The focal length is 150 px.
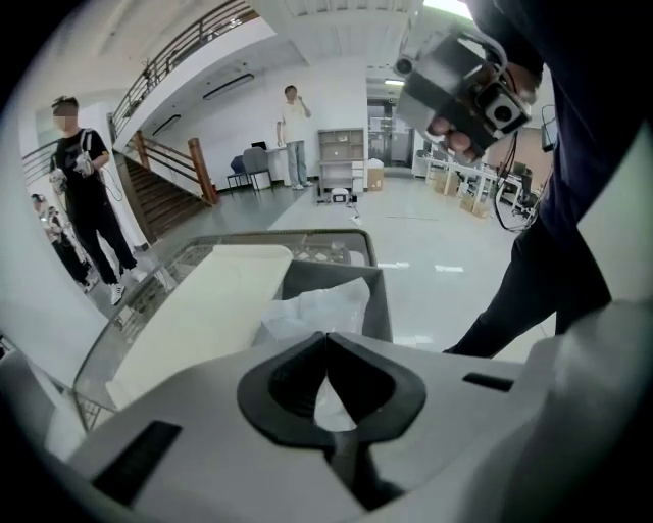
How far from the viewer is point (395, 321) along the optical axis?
40.92 inches

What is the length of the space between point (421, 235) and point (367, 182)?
1720 mm

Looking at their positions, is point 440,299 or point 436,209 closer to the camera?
point 440,299

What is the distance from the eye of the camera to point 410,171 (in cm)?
395.0

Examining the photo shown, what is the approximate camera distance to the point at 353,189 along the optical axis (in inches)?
112.32

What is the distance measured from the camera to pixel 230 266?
20.3 centimetres

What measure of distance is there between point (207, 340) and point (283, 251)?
5.67 inches

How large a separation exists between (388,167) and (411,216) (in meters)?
2.92

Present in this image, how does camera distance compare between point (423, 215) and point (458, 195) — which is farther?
point (458, 195)

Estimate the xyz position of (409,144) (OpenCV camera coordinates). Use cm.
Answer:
(241.7, -334.3, 356.2)

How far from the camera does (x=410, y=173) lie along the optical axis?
3970mm

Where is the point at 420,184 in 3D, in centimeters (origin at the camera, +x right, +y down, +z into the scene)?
(252.3, -200.4, 352.2)

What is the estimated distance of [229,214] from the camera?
6.010ft

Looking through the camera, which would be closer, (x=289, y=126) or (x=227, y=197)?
(x=289, y=126)

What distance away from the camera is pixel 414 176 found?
12.812ft

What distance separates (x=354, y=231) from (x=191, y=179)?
3.46 metres

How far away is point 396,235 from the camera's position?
1786 millimetres
